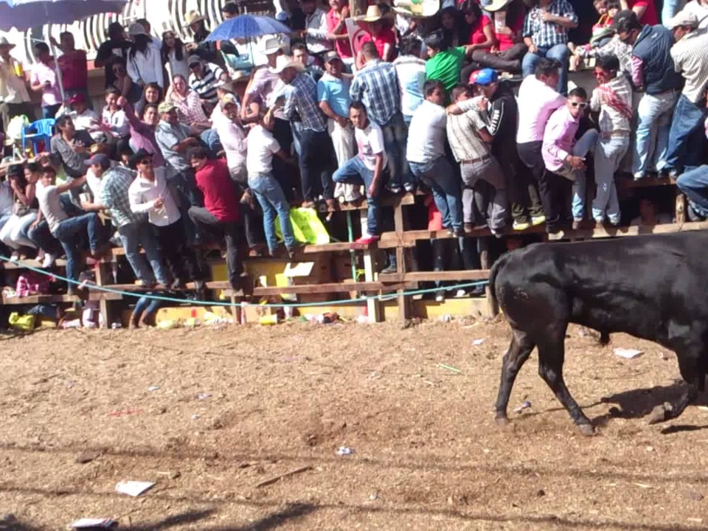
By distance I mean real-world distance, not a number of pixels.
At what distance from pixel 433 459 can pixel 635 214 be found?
5.21 metres

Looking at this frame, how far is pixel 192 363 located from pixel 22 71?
8441 millimetres

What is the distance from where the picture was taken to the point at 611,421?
774 cm

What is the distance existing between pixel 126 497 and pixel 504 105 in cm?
612

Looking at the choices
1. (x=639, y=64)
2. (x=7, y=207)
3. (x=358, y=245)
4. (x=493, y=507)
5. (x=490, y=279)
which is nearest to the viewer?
(x=493, y=507)

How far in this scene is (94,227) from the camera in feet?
45.6

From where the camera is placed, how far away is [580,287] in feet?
24.5

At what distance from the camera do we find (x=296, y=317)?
12.9 m

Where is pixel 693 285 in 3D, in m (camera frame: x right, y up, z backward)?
(2.54, -0.15, -7.12)

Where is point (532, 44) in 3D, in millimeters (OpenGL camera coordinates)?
(2156, 2663, -11464)

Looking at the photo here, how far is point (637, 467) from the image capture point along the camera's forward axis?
6.67 metres

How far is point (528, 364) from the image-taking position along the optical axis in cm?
968

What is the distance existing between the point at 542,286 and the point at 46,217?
883cm

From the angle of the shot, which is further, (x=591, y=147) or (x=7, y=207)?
(x=7, y=207)

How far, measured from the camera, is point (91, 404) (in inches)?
389

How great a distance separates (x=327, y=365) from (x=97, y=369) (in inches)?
117

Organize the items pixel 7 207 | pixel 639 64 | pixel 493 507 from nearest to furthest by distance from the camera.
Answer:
pixel 493 507
pixel 639 64
pixel 7 207

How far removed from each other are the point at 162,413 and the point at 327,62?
17.0 ft

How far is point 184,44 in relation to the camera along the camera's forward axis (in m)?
15.4

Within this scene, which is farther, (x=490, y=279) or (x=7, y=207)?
(x=7, y=207)

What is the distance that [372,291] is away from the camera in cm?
1233

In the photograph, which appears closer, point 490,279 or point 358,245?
point 490,279

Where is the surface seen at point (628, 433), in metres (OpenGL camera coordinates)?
(2.14, -1.31, -7.40)
